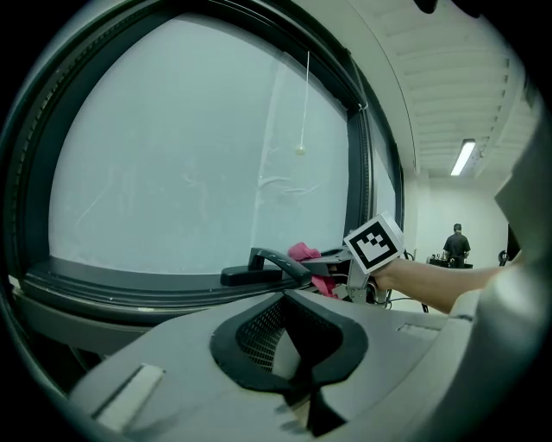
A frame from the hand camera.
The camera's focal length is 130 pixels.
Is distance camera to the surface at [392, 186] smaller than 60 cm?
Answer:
No.
